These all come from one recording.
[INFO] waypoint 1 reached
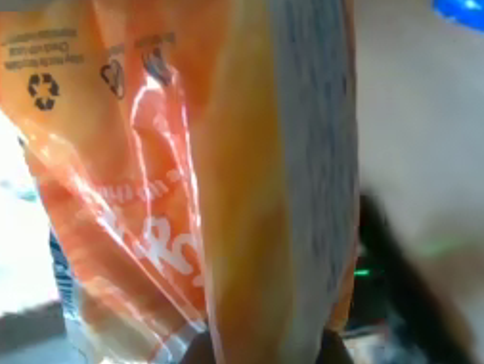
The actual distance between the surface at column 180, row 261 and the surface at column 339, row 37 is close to 4cm.
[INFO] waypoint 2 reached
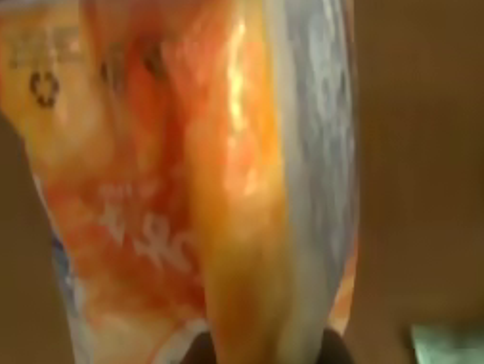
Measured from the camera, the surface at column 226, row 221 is 7cm away.
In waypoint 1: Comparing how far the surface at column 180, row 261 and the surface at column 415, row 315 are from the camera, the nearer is the surface at column 180, row 261.
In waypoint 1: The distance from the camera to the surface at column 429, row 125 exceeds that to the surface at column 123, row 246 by 37cm.
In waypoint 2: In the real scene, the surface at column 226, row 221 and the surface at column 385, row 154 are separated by 47cm, point to point.
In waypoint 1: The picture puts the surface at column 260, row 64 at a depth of 7cm.
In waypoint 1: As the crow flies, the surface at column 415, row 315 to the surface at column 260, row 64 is 53cm.
